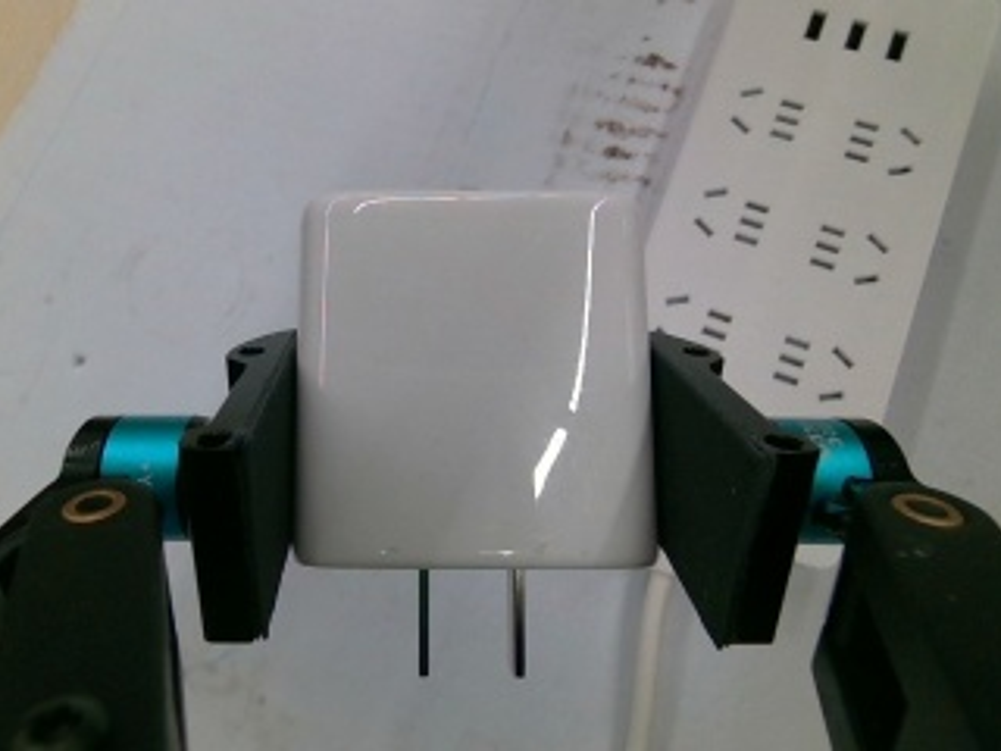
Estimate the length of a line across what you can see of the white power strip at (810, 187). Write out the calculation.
Actual span ~ 8.8 cm
Opposite edges: (675, 147), (939, 225)
Span in the image = sqrt((939 - 675)**2 + (225 - 147)**2) = 275 px
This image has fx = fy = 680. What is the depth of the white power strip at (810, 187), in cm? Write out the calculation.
Distance from the camera = focal length * actual span / span in the image = 680 * 8.8 / 275 = 21.8 cm
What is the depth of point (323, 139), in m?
0.29
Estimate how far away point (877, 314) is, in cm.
21.7
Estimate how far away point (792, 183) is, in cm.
23.1
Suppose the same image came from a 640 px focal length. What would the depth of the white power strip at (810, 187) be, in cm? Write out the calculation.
Distance from the camera = focal length * actual span / span in the image = 640 * 8.8 / 275 = 20.5 cm
